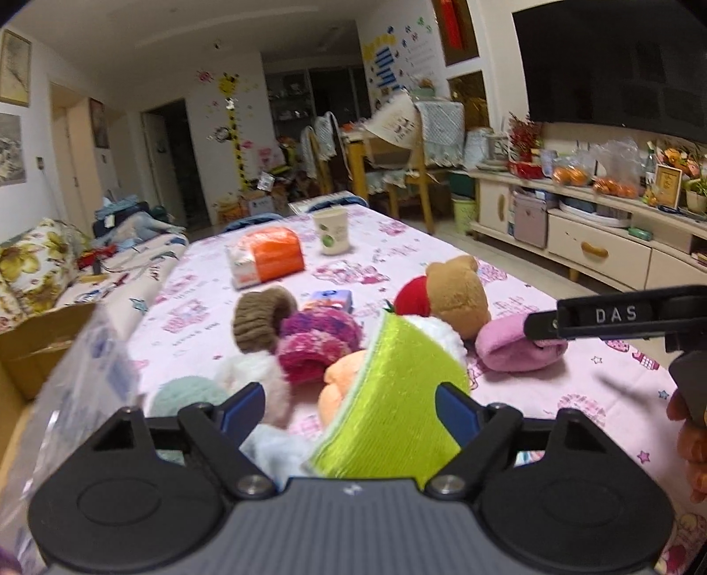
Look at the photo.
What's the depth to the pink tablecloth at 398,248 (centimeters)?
51.0cm.
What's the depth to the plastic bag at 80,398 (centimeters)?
15.5cm.
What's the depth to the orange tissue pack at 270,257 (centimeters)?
45.3cm.
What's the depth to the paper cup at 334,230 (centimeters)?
51.0cm.
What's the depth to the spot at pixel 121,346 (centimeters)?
23.7cm.
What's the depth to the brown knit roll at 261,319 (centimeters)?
26.7cm.
